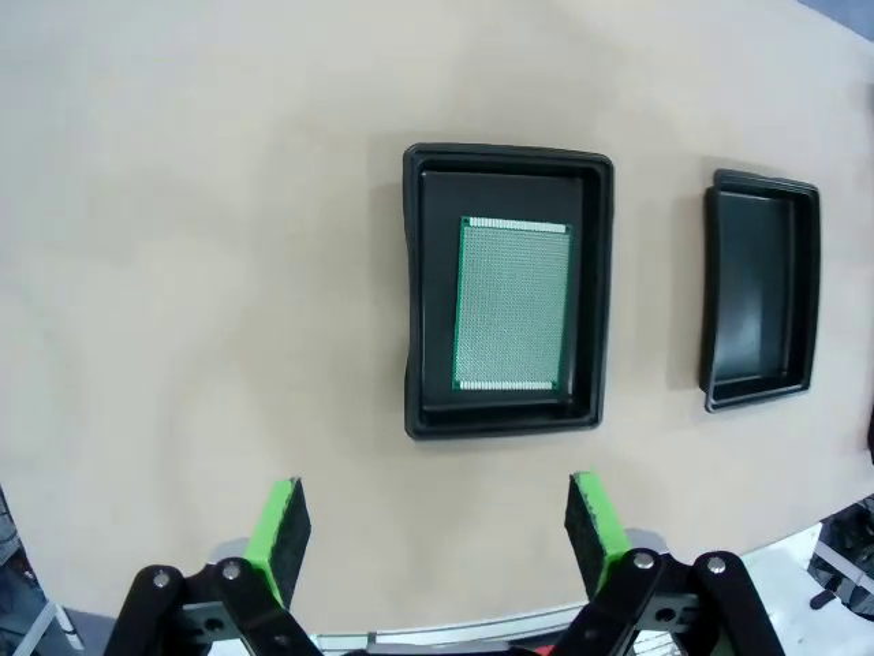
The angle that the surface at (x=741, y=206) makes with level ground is 2°.
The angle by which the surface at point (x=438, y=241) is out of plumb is 89°.
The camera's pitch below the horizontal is 78°.
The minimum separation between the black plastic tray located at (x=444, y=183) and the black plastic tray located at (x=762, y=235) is 3 inches.
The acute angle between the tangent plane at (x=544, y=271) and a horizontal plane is 2°.
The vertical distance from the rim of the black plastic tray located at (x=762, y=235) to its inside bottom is 1 inch.
